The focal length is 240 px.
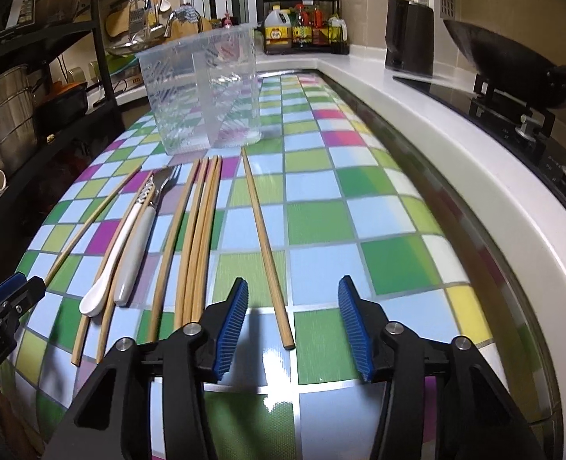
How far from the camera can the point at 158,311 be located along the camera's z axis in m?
0.135

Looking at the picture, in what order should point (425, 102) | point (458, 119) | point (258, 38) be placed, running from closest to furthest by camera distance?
1. point (458, 119)
2. point (425, 102)
3. point (258, 38)

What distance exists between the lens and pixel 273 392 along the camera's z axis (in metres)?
0.101

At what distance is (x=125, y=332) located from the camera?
0.126m

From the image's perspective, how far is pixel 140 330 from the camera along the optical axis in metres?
0.127

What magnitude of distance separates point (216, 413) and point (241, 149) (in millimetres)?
273

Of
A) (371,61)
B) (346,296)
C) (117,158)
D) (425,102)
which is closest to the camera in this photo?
(346,296)

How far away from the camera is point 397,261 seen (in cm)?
14.9

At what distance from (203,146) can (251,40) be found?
0.153 meters

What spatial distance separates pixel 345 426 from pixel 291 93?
0.554m

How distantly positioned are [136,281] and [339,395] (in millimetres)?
157

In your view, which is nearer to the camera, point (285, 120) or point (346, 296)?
point (346, 296)

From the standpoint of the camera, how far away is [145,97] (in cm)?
72.3

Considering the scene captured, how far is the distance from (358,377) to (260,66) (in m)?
0.883

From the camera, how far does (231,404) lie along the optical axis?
9.7cm

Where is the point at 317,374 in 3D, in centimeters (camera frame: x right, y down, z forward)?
(1.7, 7.4, 10.6)

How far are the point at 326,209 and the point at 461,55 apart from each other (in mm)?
1022

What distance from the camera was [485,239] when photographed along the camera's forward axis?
0.153 metres

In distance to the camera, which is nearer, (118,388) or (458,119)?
(118,388)

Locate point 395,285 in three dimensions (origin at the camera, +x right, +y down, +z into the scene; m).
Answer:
(0.071, 0.036, 0.137)

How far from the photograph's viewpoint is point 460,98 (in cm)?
31.4

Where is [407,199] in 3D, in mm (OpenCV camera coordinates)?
(111, -27, 192)

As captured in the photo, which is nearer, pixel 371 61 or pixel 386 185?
pixel 386 185
